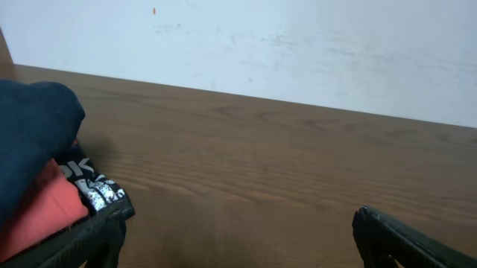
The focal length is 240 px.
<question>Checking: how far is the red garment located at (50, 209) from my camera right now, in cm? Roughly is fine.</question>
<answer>Roughly 22 centimeters from the viewpoint.</answer>
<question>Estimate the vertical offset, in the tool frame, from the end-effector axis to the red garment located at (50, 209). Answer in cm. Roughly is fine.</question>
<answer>Move 9 centimeters down.</answer>
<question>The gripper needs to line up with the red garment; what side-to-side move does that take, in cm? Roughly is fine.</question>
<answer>That's 17 centimeters to the left.</answer>
